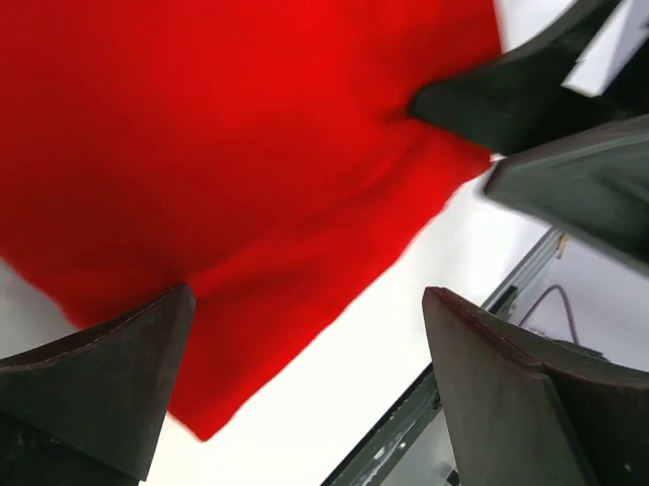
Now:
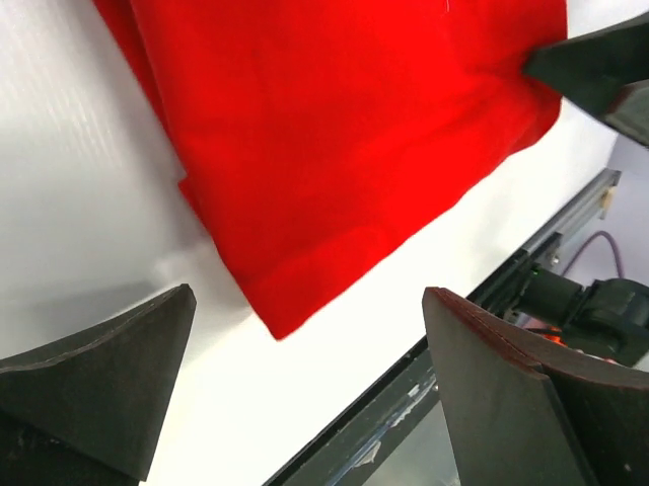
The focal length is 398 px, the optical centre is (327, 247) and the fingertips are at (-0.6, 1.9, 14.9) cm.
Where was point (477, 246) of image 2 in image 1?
[416, 325]
